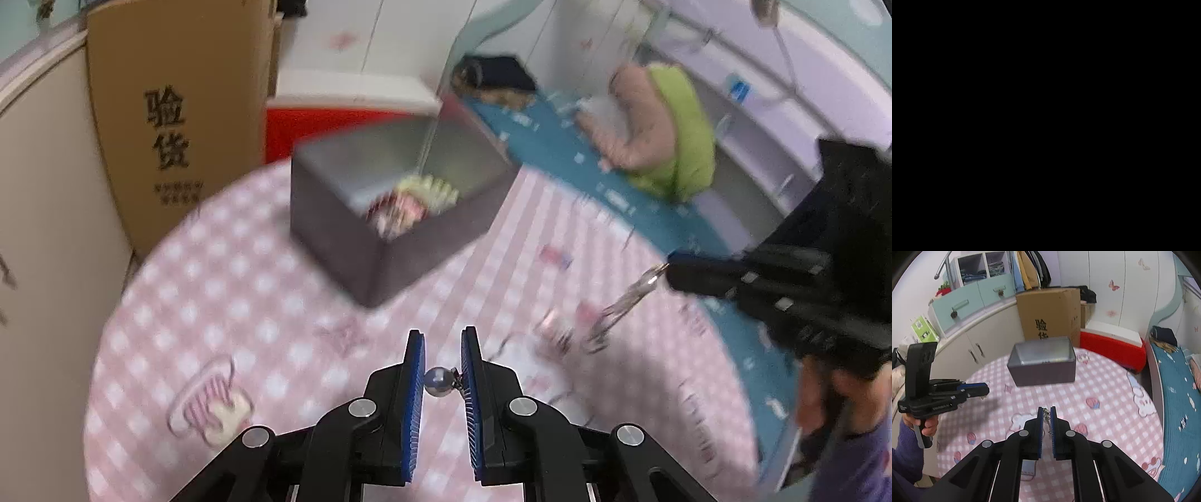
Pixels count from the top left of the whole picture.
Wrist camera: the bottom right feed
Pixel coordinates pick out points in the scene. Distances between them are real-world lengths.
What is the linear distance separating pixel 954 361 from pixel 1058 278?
4.454 ft

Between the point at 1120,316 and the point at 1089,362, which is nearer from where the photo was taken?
the point at 1089,362

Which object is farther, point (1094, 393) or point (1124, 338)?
point (1124, 338)

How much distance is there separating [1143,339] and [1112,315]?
0.51m

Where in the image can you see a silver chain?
[1046, 417]

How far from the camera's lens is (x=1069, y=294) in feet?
2.15

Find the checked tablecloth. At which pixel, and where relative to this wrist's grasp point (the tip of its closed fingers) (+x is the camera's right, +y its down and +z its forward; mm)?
[1104,415], offset (113, 33, 81)

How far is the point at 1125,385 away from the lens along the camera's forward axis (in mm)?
248

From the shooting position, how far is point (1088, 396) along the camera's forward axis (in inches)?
9.65

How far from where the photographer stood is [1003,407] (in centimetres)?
25.4

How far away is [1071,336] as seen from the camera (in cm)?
90.2

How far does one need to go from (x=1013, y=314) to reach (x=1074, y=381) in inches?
35.16

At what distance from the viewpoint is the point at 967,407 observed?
262mm

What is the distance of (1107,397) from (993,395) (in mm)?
271

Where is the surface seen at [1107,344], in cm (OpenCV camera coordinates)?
(61.2, -36.8, 105.7)

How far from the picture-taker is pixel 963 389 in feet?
0.52

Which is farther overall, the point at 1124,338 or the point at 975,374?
the point at 1124,338

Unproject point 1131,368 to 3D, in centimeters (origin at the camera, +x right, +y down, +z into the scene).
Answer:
(94.1, -12.8, 108.4)

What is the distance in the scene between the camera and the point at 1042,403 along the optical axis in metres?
0.25
